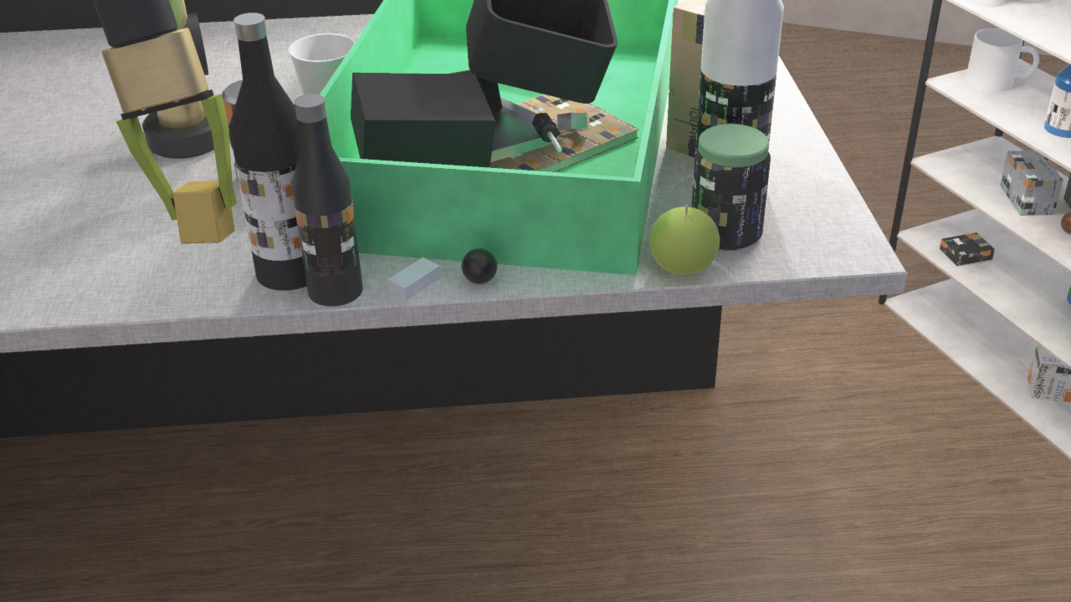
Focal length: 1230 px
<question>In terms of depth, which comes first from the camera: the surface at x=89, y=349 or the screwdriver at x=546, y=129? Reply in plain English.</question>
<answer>Should be the screwdriver at x=546, y=129.</answer>
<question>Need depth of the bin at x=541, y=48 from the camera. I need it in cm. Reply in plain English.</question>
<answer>Somewhere near 146 cm.</answer>
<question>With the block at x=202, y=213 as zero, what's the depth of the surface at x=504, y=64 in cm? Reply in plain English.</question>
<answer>Something like 31 cm.</answer>
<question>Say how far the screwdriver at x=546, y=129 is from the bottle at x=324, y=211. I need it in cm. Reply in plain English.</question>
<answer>About 31 cm apart.</answer>
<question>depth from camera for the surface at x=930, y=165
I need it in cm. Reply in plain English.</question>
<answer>That's 250 cm.</answer>
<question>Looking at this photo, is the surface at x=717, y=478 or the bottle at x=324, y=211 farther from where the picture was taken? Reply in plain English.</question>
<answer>The surface at x=717, y=478 sits farther back.</answer>
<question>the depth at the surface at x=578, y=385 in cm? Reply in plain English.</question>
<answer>Approximately 247 cm.</answer>
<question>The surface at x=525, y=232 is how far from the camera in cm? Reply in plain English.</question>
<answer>I'd estimate 136 cm.</answer>
